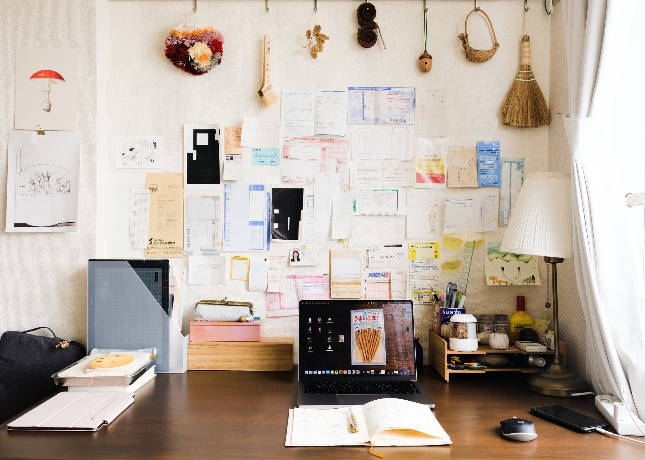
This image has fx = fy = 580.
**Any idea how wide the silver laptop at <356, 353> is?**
roughly 0.29 m

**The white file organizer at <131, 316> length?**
roughly 0.37 m

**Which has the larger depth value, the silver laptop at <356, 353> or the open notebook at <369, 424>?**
the silver laptop

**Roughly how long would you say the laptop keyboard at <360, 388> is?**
roughly 0.28 m

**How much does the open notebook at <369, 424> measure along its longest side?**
roughly 0.32 m

